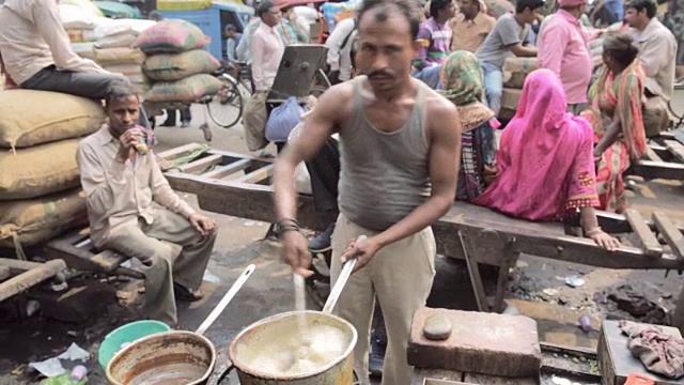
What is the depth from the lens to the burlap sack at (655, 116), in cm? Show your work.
Edge pixels: (655, 96), (655, 135)
Actual span parallel to the image plane ≈ 37.0 cm
Span in the image = 135 - 96 = 39 px
Focal length ≈ 560 px
Depth = focal length × actual span / span in the image = 560 × 37.0 / 39 = 531.3 cm
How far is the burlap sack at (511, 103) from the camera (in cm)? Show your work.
Edge pixels: (512, 88), (507, 119)
Actual span parallel to the image plane ≈ 36.0 cm
Span in the image = √((512 - 507)² + (119 - 88)²) = 31 px
Depth = focal length × actual span / span in the image = 560 × 36.0 / 31 = 650.3 cm
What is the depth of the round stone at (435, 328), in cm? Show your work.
Edge pixels: (422, 328), (452, 328)
Actual span parallel to the image plane ≈ 9.5 cm
Span in the image = 452 - 422 = 30 px
Depth = focal length × actual span / span in the image = 560 × 9.5 / 30 = 177.3 cm
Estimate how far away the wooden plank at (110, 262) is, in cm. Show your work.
Edge pixels: (101, 271), (122, 254)
Actual span parallel to the image plane ≈ 16.7 cm
Span in the image = √((122 - 101)² + (271 - 254)²) = 27 px
Depth = focal length × actual span / span in the image = 560 × 16.7 / 27 = 346.4 cm
